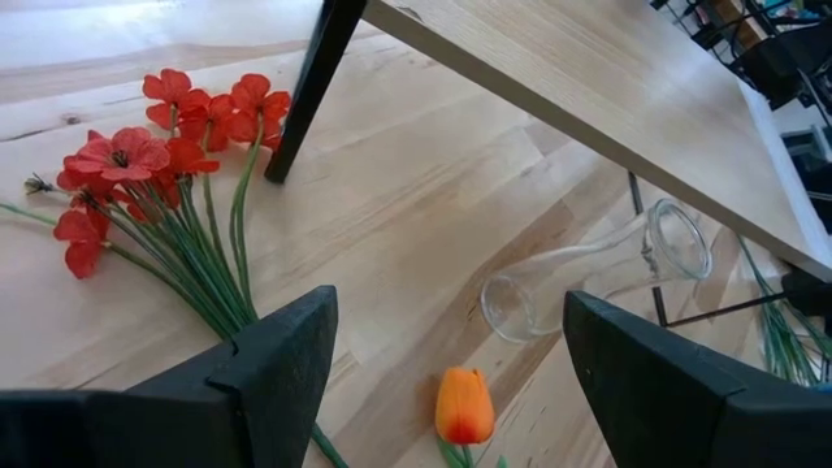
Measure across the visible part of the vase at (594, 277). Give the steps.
True size ~ 15.3 cm
Edges: (489, 323), (700, 231)
Size in the image = sqrt((700 - 489)**2 + (323 - 231)**2) = 230 px
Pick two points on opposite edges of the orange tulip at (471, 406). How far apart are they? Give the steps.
True size ~ 3.3 cm
Edges: (437, 406), (492, 406)
Size in the image = 492 - 437 = 55 px
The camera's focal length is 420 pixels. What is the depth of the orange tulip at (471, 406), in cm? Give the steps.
Depth = focal length * true size / size in the image = 420 * 3.3 / 55 = 25.2 cm
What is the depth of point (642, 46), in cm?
30.1
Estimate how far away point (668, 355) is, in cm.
7.1
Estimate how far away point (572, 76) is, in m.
0.223
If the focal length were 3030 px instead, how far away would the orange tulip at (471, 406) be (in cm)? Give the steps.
Depth = focal length * true size / size in the image = 3030 * 3.3 / 55 = 181.8 cm
